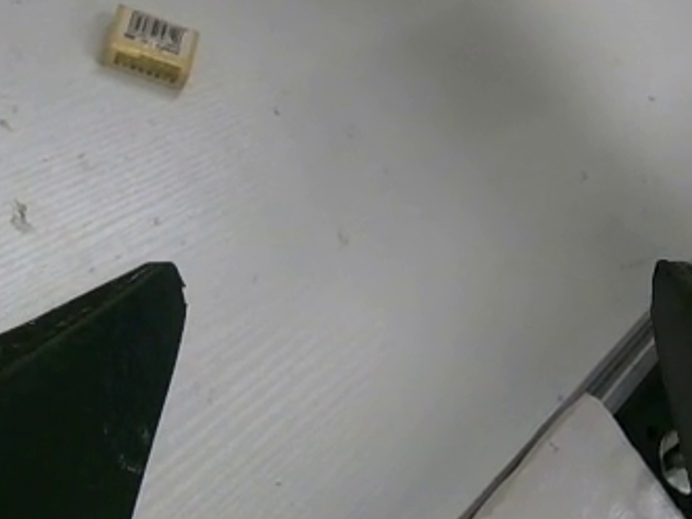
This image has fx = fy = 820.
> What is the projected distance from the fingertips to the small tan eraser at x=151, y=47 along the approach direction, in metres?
about 0.157 metres
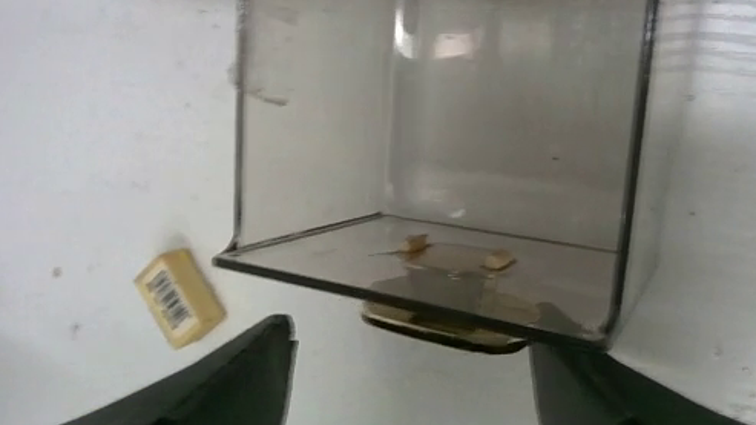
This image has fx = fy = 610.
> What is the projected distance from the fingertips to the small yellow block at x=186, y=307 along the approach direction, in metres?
about 0.048 metres
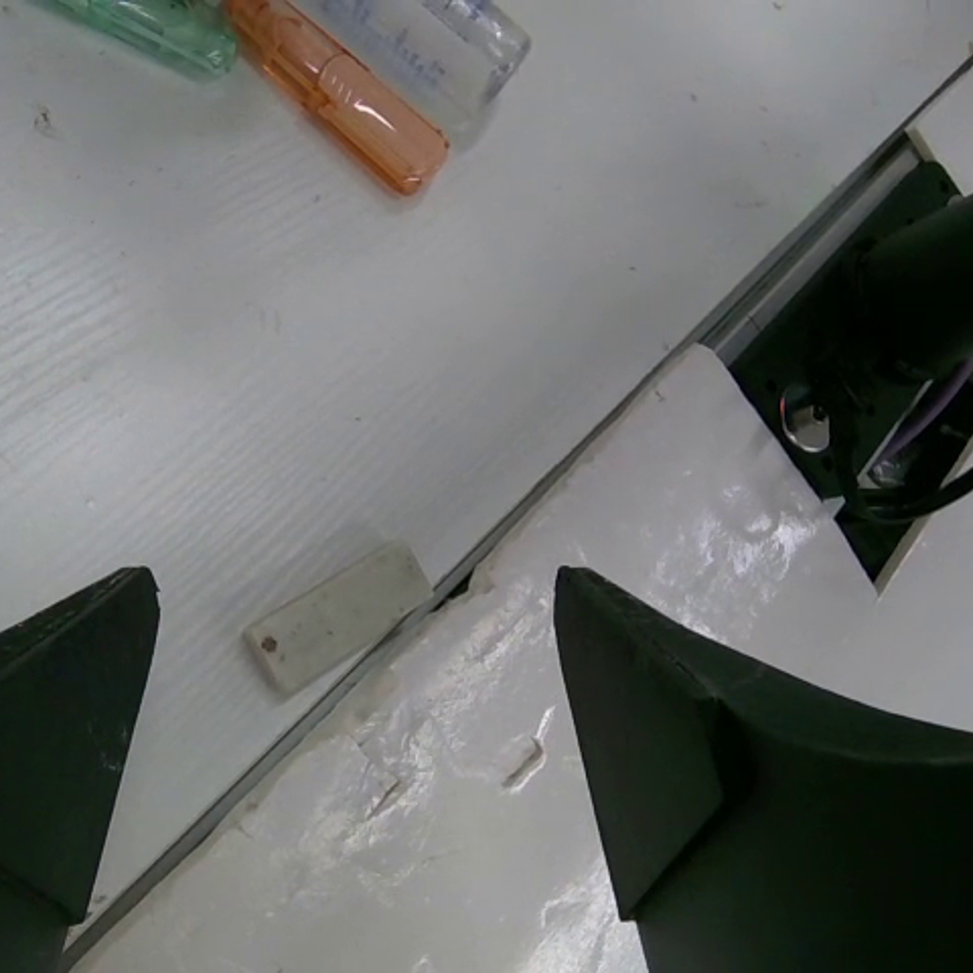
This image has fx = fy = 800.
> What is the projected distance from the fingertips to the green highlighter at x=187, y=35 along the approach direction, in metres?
about 0.181 metres
